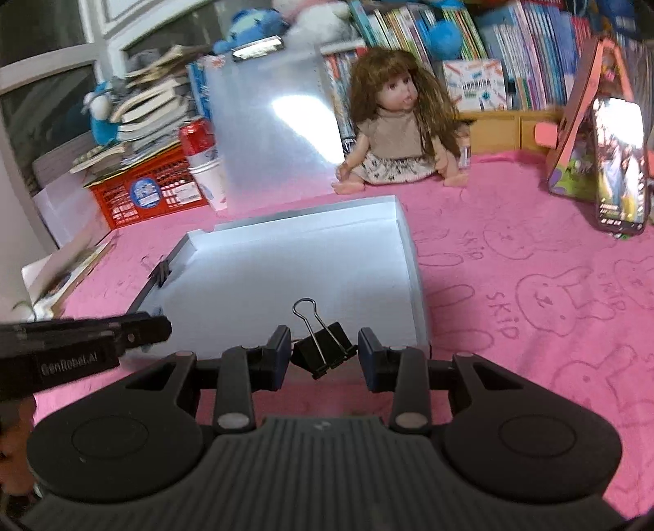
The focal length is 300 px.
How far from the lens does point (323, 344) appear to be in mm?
148

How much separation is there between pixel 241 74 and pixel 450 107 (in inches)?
14.89

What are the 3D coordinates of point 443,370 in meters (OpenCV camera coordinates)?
(0.037, 0.034, 0.084)

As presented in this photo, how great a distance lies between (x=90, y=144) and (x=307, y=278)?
0.794m

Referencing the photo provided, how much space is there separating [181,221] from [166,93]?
10.65 inches

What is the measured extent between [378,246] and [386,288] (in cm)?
6.9

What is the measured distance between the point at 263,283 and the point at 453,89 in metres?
0.467

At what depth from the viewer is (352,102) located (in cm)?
45.2

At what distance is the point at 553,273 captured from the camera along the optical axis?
241 millimetres

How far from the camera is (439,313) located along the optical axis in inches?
9.72

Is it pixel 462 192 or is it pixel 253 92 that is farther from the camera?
pixel 253 92

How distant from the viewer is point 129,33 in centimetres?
58.6

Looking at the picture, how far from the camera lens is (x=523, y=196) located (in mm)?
367

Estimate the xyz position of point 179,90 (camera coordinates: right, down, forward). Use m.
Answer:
(-0.288, -0.339, 0.494)

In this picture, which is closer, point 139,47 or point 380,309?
point 380,309

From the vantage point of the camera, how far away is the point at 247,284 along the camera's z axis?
0.335 metres

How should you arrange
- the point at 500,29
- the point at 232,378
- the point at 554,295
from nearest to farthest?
1. the point at 232,378
2. the point at 554,295
3. the point at 500,29

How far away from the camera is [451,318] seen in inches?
9.40

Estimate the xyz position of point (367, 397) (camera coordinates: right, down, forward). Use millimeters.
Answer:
(31, 97, 199)

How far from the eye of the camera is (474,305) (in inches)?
9.51

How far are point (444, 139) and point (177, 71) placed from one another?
52.7cm

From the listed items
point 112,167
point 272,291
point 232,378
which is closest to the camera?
point 232,378

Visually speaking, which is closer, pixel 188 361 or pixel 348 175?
pixel 188 361
